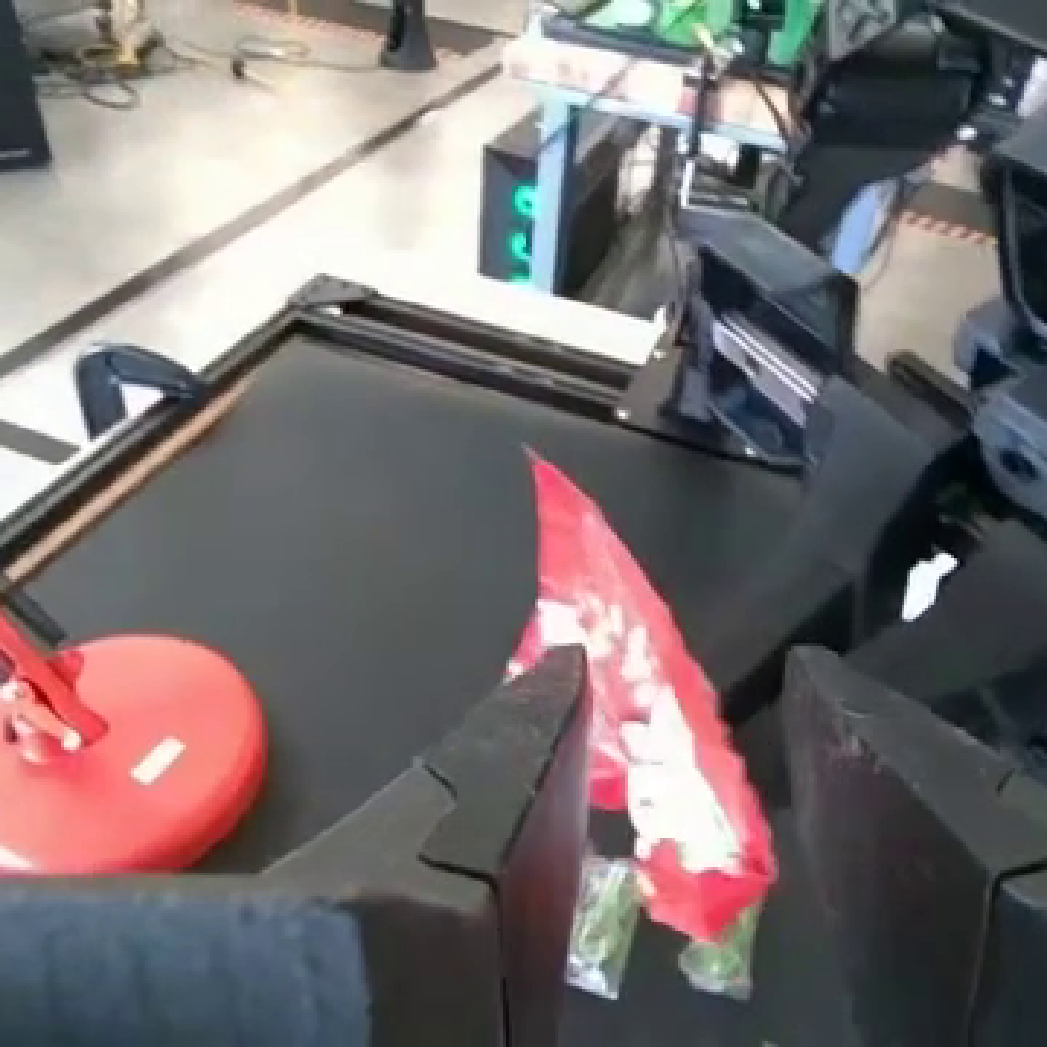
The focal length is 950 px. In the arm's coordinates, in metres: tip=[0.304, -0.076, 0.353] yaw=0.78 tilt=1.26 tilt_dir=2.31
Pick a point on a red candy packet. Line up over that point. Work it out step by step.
Red candy packet: at (635, 725)
Where the gripper would land: (662, 821)
Gap right in the picture ≈ -0.004 m
Gap up in the picture ≈ 0.013 m
Picture right, in the arm's axes = (cos(yaw), sin(yaw)) = (cos(0.78), sin(0.78)) = (0.711, 0.703)
Picture up, in the arm's axes = (-sin(yaw), cos(yaw)) = (-0.703, 0.711)
Move = gap right × picture right + gap up × picture up = -0.004 × (0.711, 0.703) + 0.013 × (-0.703, 0.711) = (-0.012, 0.006) m
Target = tip + move = (0.304, -0.076) + (-0.012, 0.006) = (0.292, -0.070) m
Length of the move = √((-0.012)² + 0.006²) = 0.013 m
Lined up already (within 0.02 m)? 0.013 < 0.02, so yes
